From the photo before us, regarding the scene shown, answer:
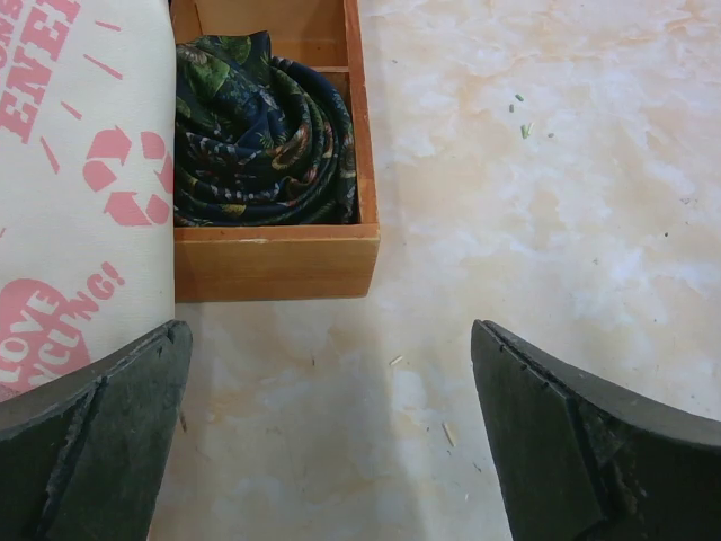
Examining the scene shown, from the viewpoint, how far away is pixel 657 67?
29.9 centimetres

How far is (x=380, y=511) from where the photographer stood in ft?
0.58

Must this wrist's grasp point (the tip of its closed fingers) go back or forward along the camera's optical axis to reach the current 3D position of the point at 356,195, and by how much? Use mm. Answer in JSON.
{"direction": "forward", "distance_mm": 38}

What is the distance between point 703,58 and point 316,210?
0.27m

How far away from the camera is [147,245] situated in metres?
0.14

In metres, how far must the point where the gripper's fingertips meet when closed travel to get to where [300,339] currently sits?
0.06

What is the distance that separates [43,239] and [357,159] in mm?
112

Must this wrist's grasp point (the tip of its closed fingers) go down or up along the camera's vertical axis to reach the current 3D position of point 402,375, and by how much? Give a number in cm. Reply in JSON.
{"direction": "down", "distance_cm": 2.4}

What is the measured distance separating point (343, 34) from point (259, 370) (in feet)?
0.53

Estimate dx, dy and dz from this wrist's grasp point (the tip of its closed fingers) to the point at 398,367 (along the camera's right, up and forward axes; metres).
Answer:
(0.025, -0.021, 0.053)

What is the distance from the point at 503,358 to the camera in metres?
0.12

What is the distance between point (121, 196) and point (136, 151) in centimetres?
1.4

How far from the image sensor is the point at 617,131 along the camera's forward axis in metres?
0.27

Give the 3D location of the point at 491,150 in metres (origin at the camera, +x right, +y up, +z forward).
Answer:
(0.069, 0.063, 0.261)

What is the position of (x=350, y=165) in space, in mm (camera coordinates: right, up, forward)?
(-4, 41, 190)

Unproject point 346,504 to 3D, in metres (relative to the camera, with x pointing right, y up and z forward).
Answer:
(-0.005, -0.085, 0.176)

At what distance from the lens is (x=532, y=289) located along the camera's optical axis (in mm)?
222

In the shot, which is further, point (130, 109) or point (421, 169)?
point (421, 169)

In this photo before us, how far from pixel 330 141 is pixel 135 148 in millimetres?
79

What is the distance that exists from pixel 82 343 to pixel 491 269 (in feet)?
0.55

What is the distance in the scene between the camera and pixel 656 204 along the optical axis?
249 mm

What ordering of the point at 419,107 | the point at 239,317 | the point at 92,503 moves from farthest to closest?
the point at 419,107 > the point at 239,317 > the point at 92,503

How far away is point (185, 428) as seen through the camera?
0.18 meters

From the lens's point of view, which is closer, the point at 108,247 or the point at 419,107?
the point at 108,247

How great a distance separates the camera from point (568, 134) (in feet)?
0.88

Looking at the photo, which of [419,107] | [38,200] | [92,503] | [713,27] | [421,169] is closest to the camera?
[92,503]

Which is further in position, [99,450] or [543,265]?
[543,265]
